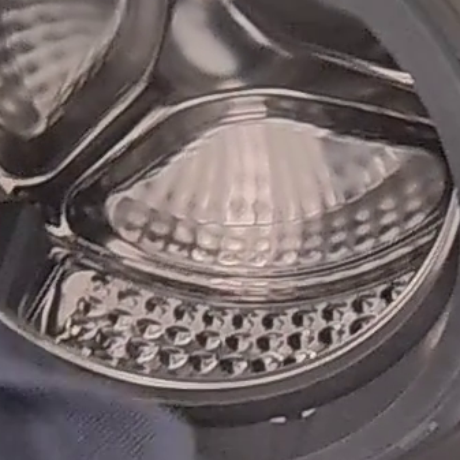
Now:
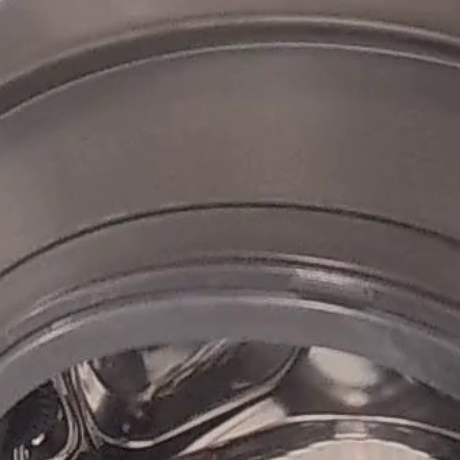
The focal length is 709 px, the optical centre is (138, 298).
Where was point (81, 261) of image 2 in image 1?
out of view
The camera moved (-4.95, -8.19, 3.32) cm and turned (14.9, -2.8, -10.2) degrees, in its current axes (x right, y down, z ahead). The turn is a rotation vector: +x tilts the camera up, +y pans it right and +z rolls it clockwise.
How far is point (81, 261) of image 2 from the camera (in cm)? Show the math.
In image 1: out of view, so can't triangulate
Depth ≈ 22.5 cm
